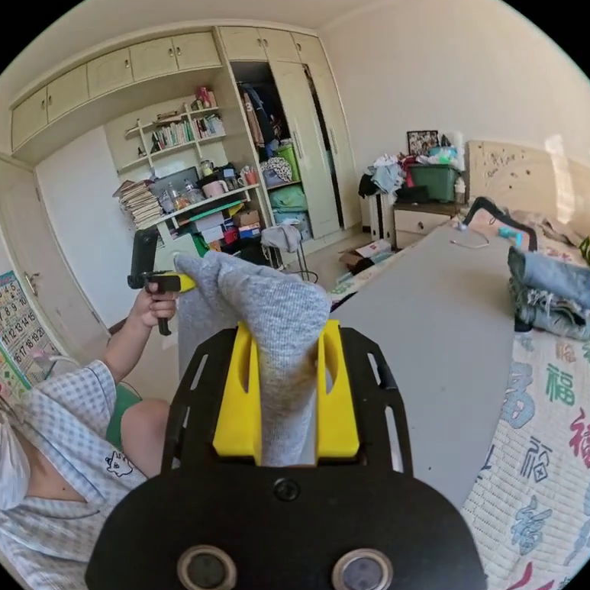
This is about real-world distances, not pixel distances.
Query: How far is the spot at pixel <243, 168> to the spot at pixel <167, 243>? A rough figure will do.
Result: about 4 feet
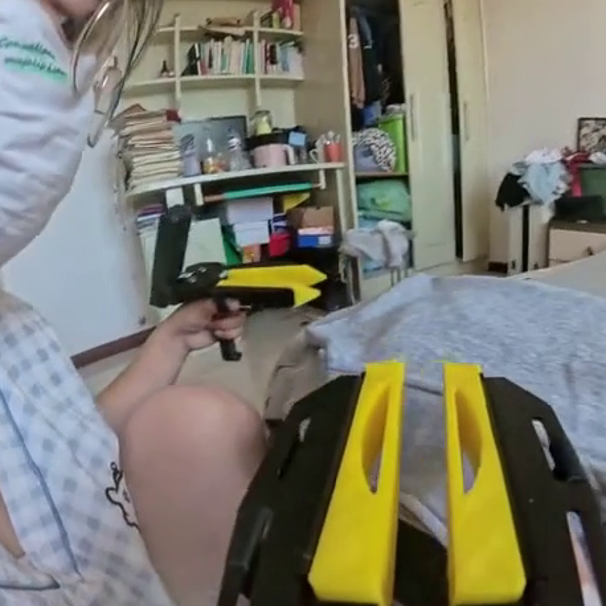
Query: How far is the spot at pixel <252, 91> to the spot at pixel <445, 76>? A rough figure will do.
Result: about 5 feet
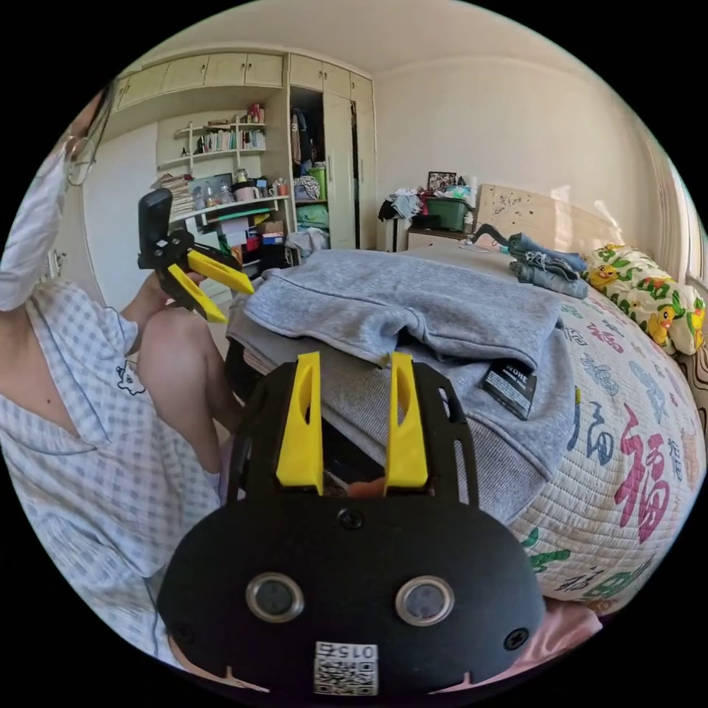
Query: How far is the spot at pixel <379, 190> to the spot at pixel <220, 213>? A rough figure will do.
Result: about 7 feet
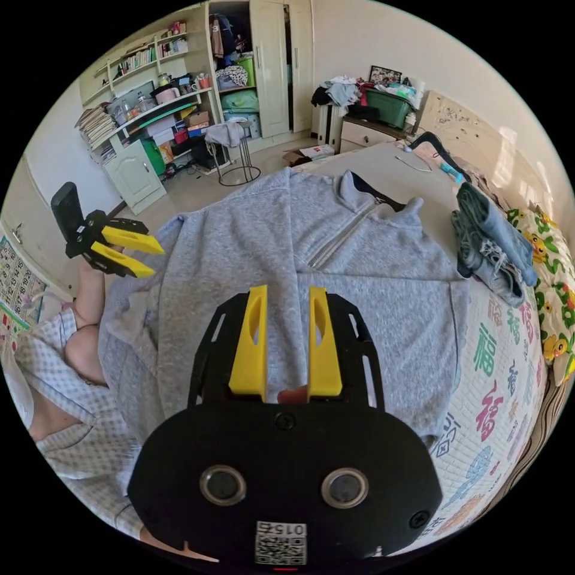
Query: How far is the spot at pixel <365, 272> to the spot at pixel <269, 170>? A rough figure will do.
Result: about 5 feet
